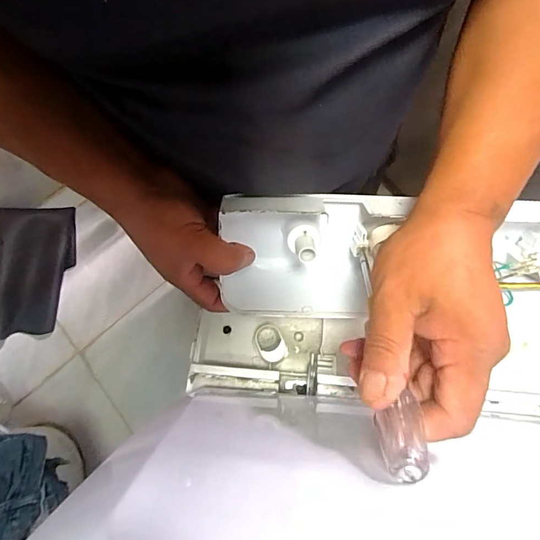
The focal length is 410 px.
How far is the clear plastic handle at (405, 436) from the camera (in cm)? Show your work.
Edge pixels: (402, 391), (422, 479)
Physical span ≈ 4.6 cm
Span in the image = √((422 - 402)² + (479 - 391)²) = 90 px
Distance = focal length · physical span / span in the image = 410 · 4.6 / 90 = 21.0 cm
